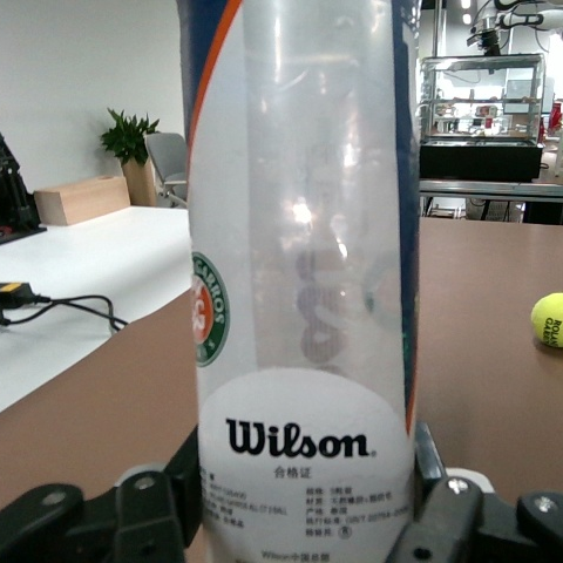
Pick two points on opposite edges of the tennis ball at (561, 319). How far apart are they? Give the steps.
True size ≈ 6.6 cm
Edges: (561, 293), (561, 347)
Size in the image = 347 − 293 = 54 px
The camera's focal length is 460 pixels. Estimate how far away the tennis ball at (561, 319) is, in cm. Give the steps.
Distance from the camera = focal length × true size / size in the image = 460 × 6.6 / 54 = 56.2 cm
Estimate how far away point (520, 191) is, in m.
1.72
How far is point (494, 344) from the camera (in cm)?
58.2
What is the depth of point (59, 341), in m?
0.61
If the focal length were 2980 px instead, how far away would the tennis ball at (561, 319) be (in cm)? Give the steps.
Distance from the camera = focal length × true size / size in the image = 2980 × 6.6 / 54 = 364.2 cm
